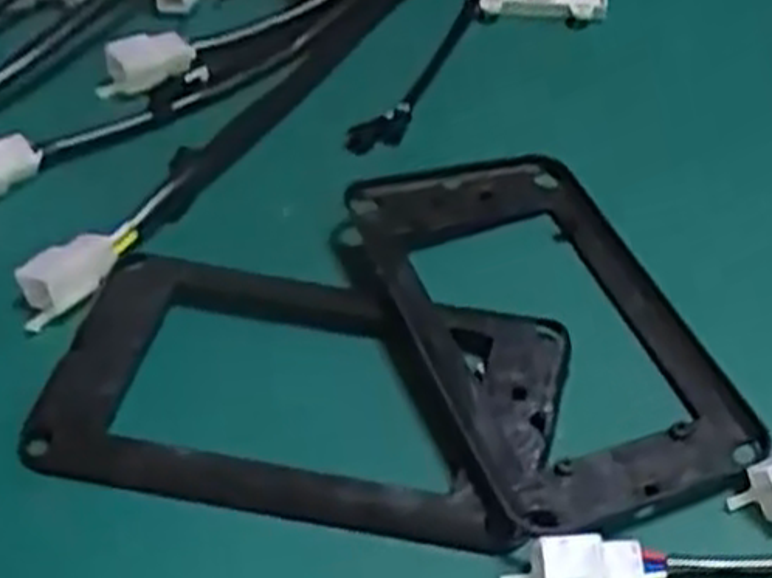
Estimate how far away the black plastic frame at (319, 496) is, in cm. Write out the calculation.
Opposite edges: (19, 444), (515, 535)
True size ~ 15.7 cm
Apparent size = sqrt((515 - 19)**2 + (535 - 444)**2) = 504 px
Focal length ~ 1160 px
Distance from the camera = focal length * true size / apparent size = 1160 * 15.7 / 504 = 36.1 cm
